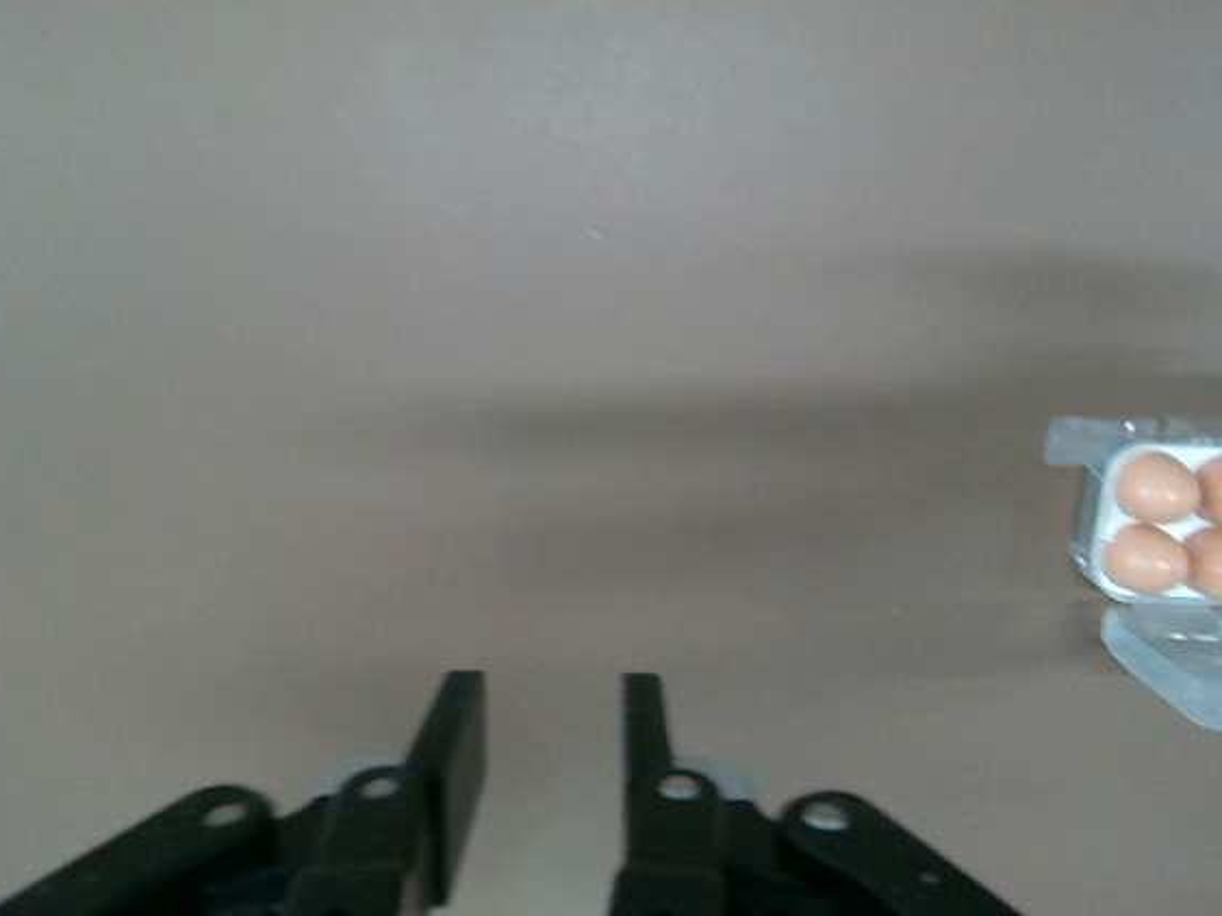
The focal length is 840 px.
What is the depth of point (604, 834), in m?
0.58
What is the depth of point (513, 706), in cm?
56.4
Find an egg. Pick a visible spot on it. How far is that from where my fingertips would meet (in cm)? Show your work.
Where the fingertips would meet: pixel (550, 722), depth ≈ 16.4 cm
Egg: pixel (1157, 491), depth ≈ 48.7 cm
Forward = object depth − fingertip depth = 48.7 − 16.4 = 32.3 cm
Right of the fingertips ≈ 33.4 cm
Down from the fingertips ≈ -1.1 cm
Straight-line distance = √(forward² + right² + down²) = √(32.3² + 33.4² + (-1.1)²) = 46.5 cm
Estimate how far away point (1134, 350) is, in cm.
51.3
